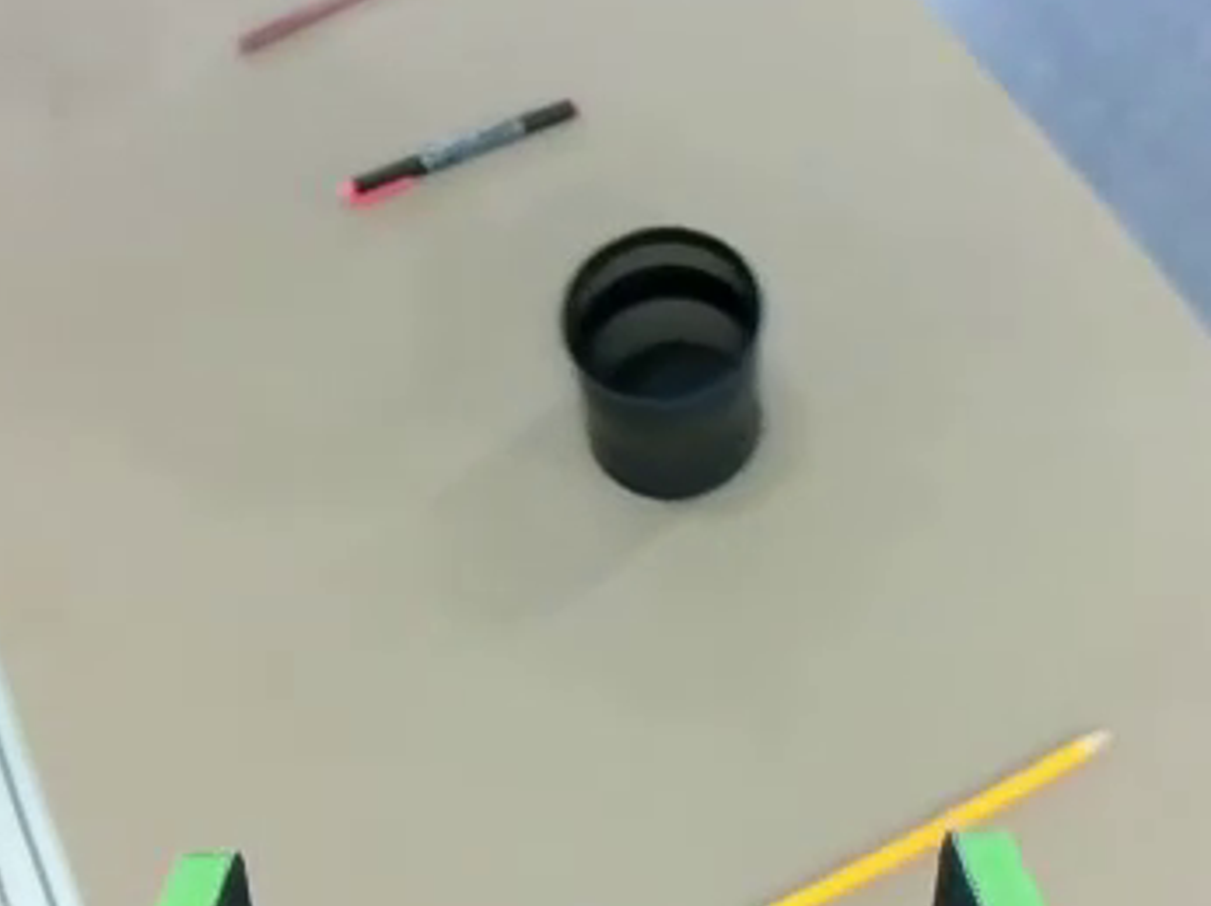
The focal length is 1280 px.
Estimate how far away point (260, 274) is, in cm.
65.7
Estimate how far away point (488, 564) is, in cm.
57.8
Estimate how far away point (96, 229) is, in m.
0.686
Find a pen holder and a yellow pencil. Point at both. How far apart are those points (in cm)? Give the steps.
Pen holder: at (663, 309), depth: about 54.9 cm
Yellow pencil: at (1044, 771), depth: about 50.3 cm
Offset across the image: about 25.3 cm
Depth offset = 54.9 - 50.3 = 4.6 cm
Distance = sqrt(offset across the image^2 + depth offset^2) = sqrt(25.3^2 + 4.6^2) = 25.7 cm
